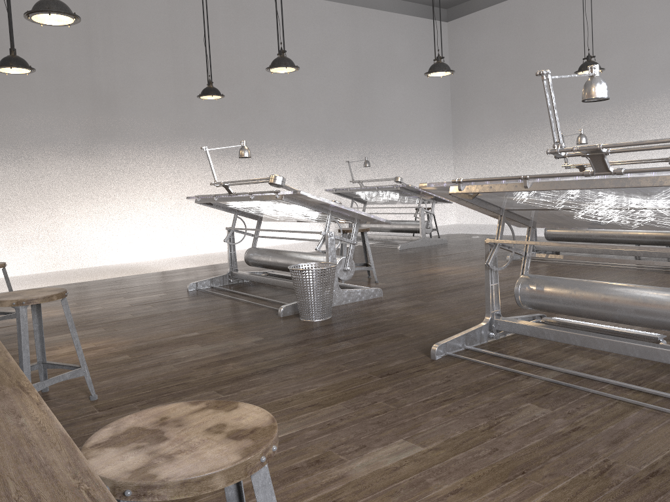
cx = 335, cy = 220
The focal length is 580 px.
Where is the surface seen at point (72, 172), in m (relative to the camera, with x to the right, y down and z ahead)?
(-3.65, -0.67, 8.05)

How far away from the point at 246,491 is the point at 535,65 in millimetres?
10611

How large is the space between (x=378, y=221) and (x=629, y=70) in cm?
706

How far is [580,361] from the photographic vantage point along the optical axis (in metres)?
2.83

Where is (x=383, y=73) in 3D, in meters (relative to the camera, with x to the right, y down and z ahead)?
(0.96, -2.91, 11.43)

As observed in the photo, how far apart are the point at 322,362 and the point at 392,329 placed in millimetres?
746

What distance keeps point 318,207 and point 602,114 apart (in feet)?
24.2

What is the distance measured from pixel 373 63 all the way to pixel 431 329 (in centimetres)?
851

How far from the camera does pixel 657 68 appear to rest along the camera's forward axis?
359 inches

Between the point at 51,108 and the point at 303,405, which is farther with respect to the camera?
the point at 51,108

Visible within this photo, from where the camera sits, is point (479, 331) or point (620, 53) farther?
point (620, 53)

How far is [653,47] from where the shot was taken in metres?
9.14

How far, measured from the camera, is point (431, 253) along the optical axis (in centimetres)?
757

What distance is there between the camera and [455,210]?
12.7 m

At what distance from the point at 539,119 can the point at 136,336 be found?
9113 millimetres

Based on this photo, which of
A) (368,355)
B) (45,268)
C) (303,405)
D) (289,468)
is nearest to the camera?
(289,468)

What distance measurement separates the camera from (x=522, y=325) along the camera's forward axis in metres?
3.07

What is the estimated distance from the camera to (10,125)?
7600 millimetres

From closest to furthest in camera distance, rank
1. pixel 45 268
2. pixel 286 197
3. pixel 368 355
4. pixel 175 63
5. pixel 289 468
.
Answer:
pixel 289 468
pixel 368 355
pixel 286 197
pixel 45 268
pixel 175 63

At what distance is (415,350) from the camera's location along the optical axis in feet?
10.4

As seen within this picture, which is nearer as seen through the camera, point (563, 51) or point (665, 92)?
point (665, 92)

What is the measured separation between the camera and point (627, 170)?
221 cm

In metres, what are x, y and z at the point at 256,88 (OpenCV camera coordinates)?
(-1.32, -2.23, 9.76)
